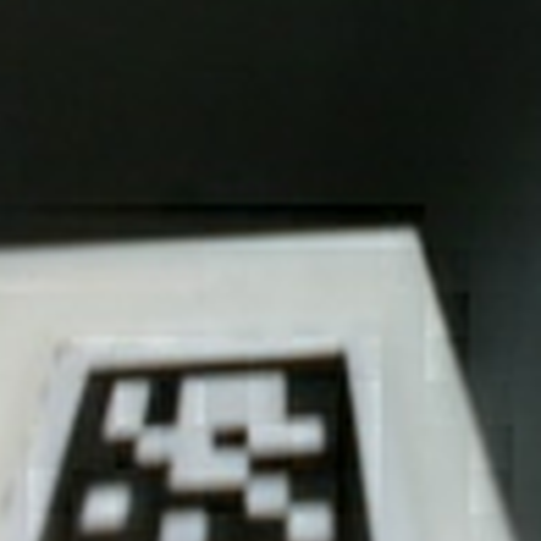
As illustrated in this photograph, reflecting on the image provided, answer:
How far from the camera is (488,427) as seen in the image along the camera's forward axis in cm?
10.5

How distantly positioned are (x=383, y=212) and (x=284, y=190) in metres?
0.012

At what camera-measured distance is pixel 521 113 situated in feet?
0.322

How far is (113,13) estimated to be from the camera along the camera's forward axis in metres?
0.095

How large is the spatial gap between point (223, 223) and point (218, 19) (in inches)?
0.52

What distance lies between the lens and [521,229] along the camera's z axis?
0.101 meters

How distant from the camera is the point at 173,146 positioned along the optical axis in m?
0.098

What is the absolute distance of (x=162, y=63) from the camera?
0.316 feet

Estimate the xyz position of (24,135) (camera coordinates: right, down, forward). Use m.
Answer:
(-0.027, -0.008, 0.098)

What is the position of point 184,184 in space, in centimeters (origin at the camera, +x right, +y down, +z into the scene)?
(-1.0, -0.5, 9.9)

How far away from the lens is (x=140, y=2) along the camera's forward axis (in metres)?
0.095

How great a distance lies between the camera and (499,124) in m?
0.098

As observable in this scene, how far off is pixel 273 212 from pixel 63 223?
0.078 feet

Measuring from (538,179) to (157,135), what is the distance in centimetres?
4.4

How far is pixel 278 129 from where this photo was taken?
0.098m

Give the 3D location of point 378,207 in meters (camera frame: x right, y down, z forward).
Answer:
(0.012, -0.004, 0.100)
